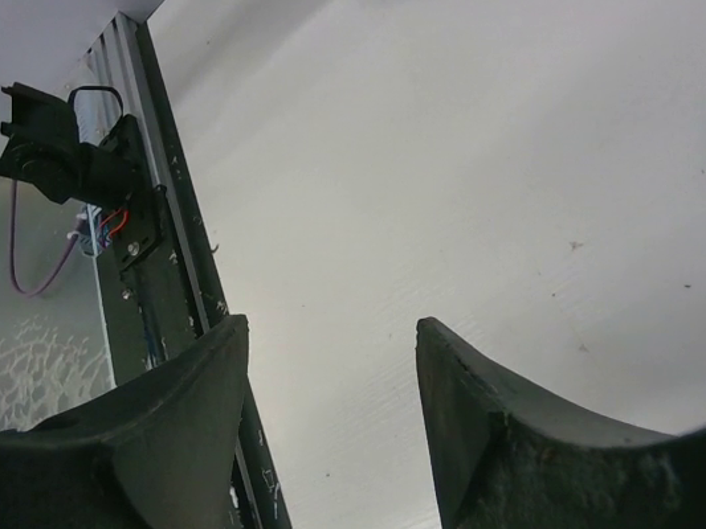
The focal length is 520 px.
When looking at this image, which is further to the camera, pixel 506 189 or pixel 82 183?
pixel 82 183

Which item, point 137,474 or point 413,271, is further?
point 413,271

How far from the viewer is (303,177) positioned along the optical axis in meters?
0.447

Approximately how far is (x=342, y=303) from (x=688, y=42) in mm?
273

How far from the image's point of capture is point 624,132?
1.030 feet

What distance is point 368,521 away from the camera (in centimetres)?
34.3

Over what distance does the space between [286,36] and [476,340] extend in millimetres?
353

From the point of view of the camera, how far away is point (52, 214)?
68.1 centimetres

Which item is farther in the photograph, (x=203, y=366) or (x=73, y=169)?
(x=73, y=169)

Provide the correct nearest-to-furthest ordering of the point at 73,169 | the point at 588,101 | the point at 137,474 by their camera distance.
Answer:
the point at 137,474, the point at 588,101, the point at 73,169

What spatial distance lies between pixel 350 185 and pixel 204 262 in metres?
0.176

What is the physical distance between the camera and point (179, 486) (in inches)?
3.30

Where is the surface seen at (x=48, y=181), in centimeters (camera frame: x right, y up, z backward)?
(-29.7, 8.1, -49.2)

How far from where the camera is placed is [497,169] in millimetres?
352

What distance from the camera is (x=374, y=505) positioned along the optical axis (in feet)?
1.128

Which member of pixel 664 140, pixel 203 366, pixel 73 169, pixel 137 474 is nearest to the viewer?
pixel 137 474

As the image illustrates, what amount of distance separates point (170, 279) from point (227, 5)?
31.5 cm

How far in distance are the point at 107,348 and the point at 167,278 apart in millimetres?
109

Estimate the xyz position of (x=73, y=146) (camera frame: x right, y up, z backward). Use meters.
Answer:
(-0.274, 0.116, -0.496)

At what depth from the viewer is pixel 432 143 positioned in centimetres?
38.5

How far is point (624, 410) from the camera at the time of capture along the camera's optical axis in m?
0.280

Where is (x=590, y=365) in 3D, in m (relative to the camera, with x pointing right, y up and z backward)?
(0.133, -0.057, -0.295)

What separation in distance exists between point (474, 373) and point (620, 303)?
0.760 ft
